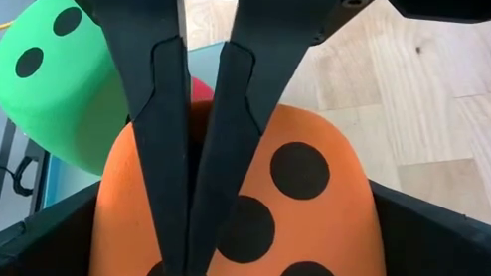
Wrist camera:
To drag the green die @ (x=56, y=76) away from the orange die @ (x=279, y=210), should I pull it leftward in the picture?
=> yes
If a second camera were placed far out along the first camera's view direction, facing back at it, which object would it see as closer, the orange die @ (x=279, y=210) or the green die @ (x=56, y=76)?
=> the green die
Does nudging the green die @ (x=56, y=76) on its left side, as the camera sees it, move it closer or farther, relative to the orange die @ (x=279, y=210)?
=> closer
